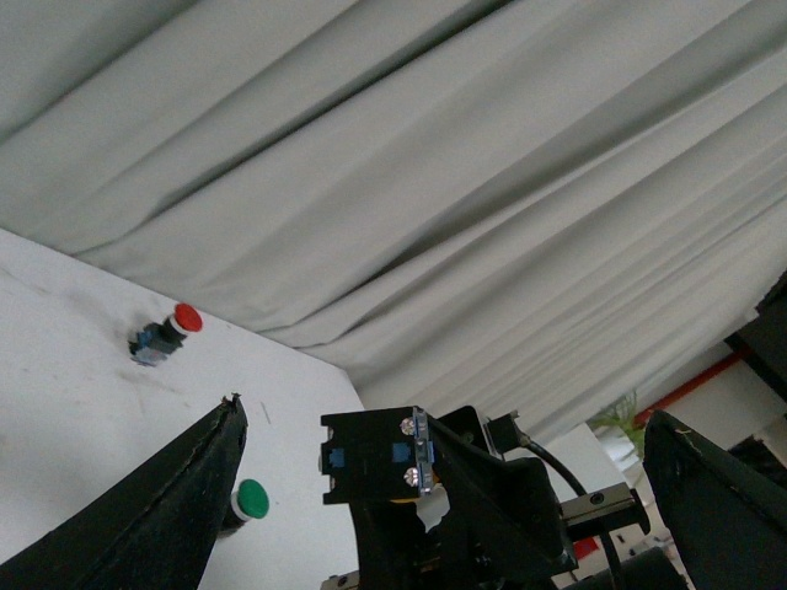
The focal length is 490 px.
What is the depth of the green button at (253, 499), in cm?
42.7
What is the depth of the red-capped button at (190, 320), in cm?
53.5
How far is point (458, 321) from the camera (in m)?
1.105
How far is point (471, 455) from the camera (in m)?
0.194
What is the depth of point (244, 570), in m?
0.493
